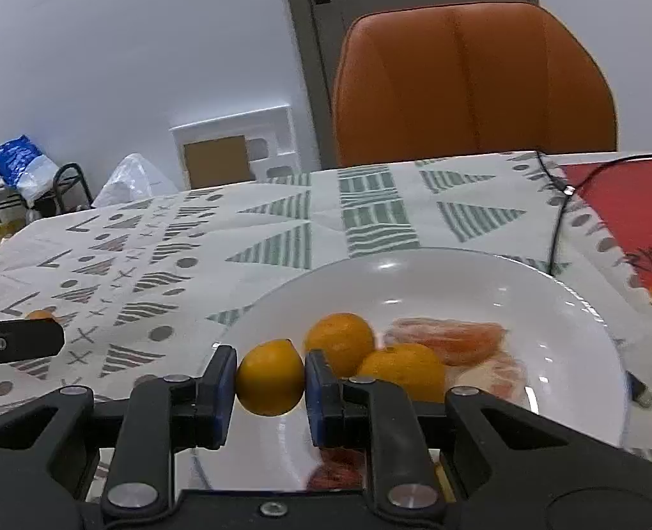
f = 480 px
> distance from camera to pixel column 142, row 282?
Relative to the camera, pixel column 142, row 282 sits at a depth of 38.4 cm.
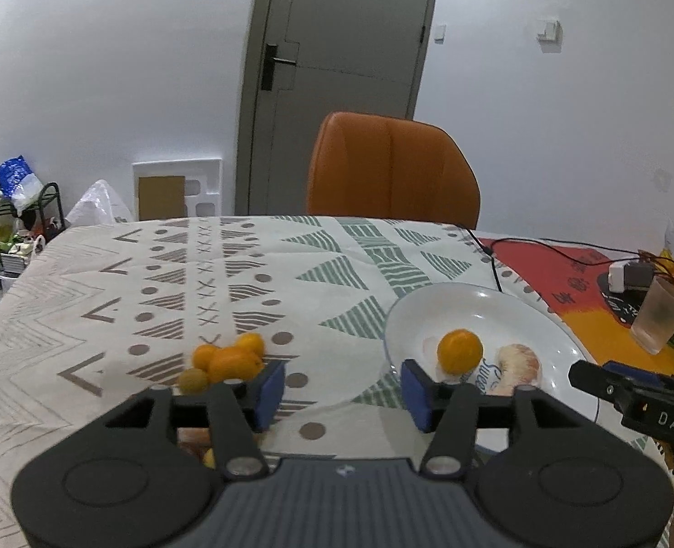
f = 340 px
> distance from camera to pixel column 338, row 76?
Relative to the camera, pixel column 338, row 76 sits at a depth of 146.3 cm.
